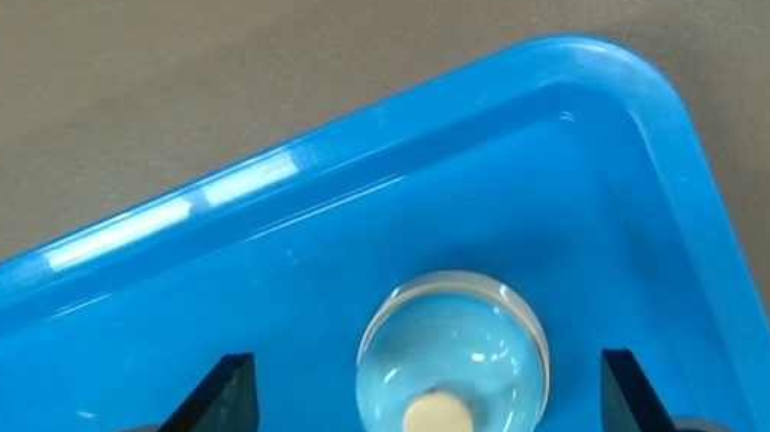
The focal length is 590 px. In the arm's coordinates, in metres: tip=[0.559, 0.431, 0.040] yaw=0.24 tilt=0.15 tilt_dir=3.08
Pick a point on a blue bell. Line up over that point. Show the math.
Blue bell: at (450, 376)
Spot straight below the gripper: (429, 357)
Gap right in the picture ≈ 0.006 m
Gap up in the picture ≈ -0.005 m
Picture right, in the arm's axes = (cos(yaw), sin(yaw)) = (cos(0.24), sin(0.24)) = (0.971, 0.238)
Picture up, in the arm's axes = (-sin(yaw), cos(yaw)) = (-0.238, 0.971)
Move = gap right * picture right + gap up * picture up = 0.006 * (0.971, 0.238) + (-0.005) * (-0.238, 0.971) = (0.007, -0.003) m
Goal = tip + move = (0.559, 0.431) + (0.007, -0.003) = (0.566, 0.428) m
Distance to move = sqrt(0.007^2 + (-0.003)^2) = 0.008 m
Lined up already (within 0.02 m)? 0.008 < 0.02, so yes
